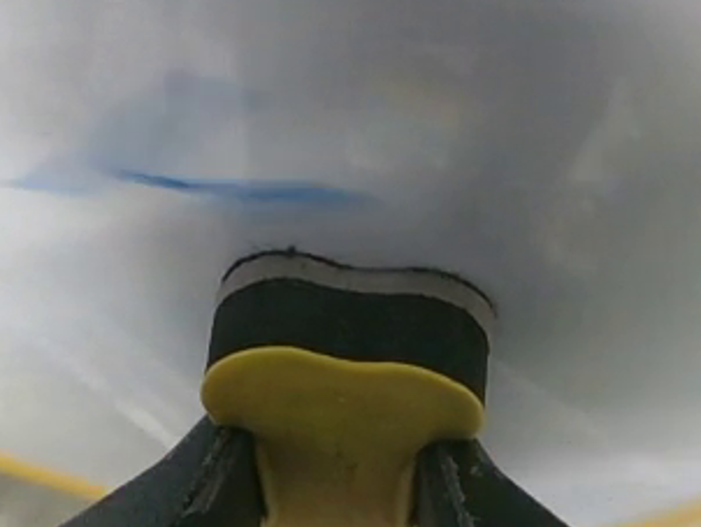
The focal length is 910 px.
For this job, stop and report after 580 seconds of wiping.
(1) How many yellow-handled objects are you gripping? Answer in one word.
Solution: One
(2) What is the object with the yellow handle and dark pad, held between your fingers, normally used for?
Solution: Wiping marker off a board
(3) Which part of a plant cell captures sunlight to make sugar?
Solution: The chloroplast
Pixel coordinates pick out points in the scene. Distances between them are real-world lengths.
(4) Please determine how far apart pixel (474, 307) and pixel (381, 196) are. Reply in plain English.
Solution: Going straight from pixel (474, 307) to pixel (381, 196) covers 0.023 m.
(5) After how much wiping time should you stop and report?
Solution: 580 seconds
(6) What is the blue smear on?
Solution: The blue smear is on the pale, shiny surface.
